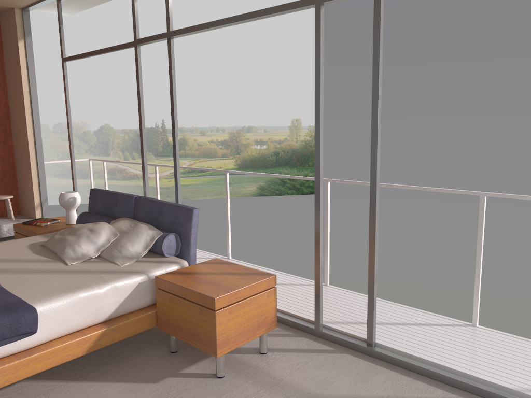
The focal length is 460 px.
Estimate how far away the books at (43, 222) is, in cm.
496.0
